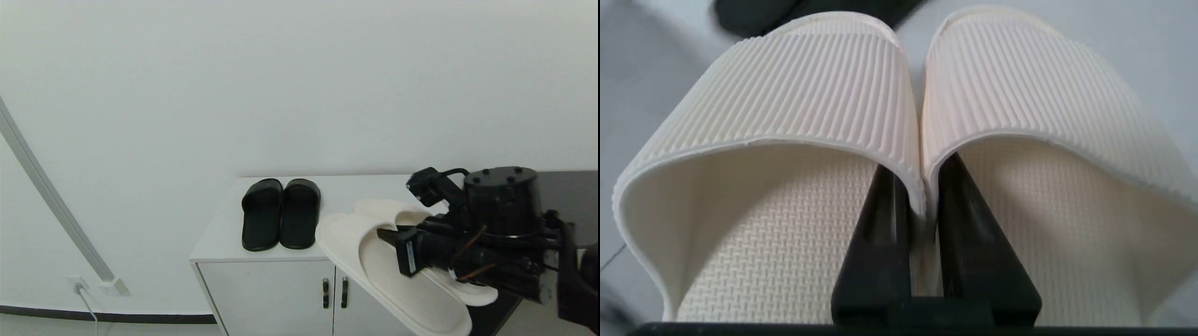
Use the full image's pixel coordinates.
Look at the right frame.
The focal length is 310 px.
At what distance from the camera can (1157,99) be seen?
0.905 feet

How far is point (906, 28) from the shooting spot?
0.303 meters

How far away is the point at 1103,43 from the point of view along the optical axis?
0.965 feet

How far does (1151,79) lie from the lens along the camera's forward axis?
0.281 metres
